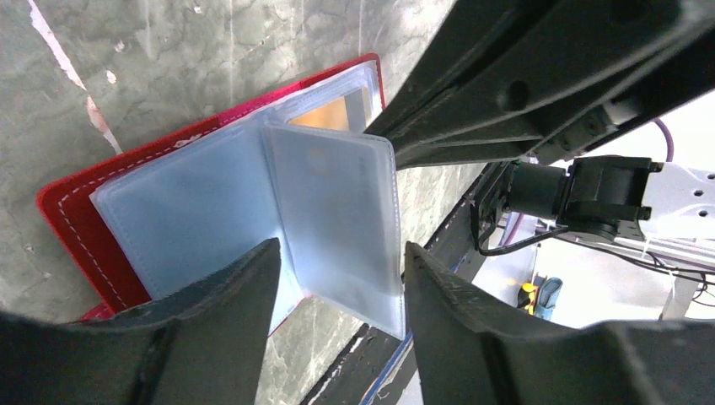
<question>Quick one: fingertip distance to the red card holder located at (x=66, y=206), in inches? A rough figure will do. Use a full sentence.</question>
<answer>The distance separating the red card holder from the fingertips is 4in.</answer>
